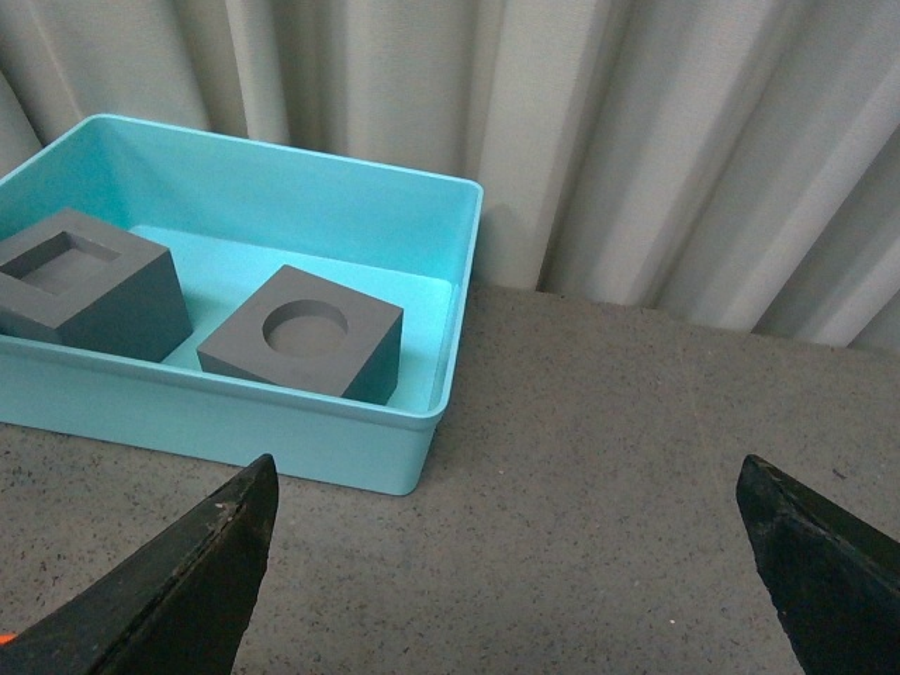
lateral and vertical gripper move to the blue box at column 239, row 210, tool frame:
8 inches left, then 3 inches down
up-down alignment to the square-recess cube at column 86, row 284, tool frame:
3 inches down
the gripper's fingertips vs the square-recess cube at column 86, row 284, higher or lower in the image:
lower
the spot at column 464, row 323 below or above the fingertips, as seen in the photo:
above
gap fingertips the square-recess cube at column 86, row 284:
13 inches
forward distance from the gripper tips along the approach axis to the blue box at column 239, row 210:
16 inches
